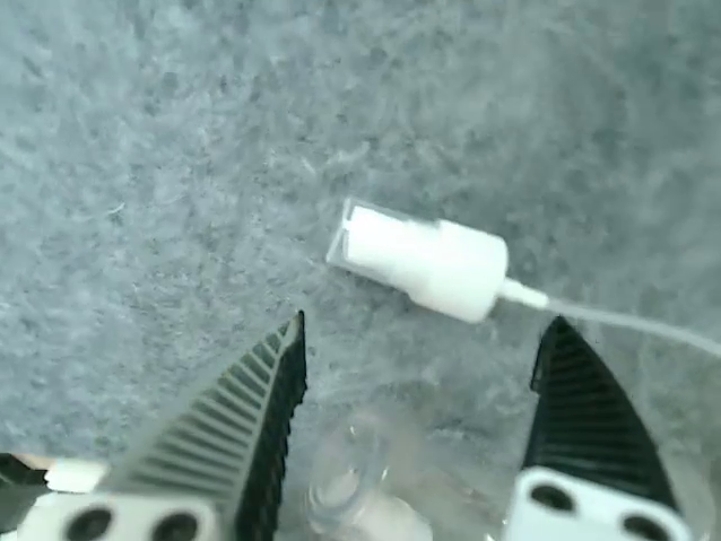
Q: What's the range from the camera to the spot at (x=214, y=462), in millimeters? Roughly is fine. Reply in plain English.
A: Looks like 85 millimetres.
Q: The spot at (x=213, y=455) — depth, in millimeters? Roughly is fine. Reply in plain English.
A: 86 millimetres.
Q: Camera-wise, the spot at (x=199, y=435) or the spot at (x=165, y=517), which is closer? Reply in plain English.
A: The spot at (x=165, y=517) sits closer.
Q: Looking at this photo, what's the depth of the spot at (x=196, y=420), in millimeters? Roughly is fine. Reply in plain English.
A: Approximately 93 millimetres.
